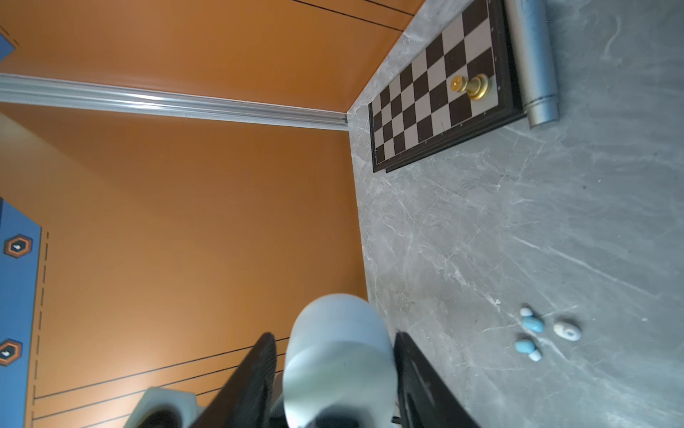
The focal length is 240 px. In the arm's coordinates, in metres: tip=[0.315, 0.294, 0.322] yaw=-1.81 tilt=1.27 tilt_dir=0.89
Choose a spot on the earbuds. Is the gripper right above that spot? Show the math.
Earbuds: at (533, 325)
Where the gripper would land: (683, 264)
Offset right in the picture ≈ -0.097 m
Offset up in the picture ≈ -0.094 m
Picture right, in the arm's axes = (cos(yaw), sin(yaw)) = (cos(-1.81), sin(-1.81)) = (-0.237, -0.972)
Picture up, in the arm's axes = (-sin(yaw), cos(yaw)) = (0.972, -0.237)
Move = offset right × picture right + offset up × picture up = -0.097 × (-0.237, -0.972) + (-0.094) × (0.972, -0.237) = (-0.068, 0.117) m
New position = tip + move = (0.315, 0.294) + (-0.068, 0.117) = (0.247, 0.411) m
Length of the move = √((-0.068)² + 0.117²) = 0.135 m
Lined up (within 0.02 m)? 0.135 ≥ 0.02, so no
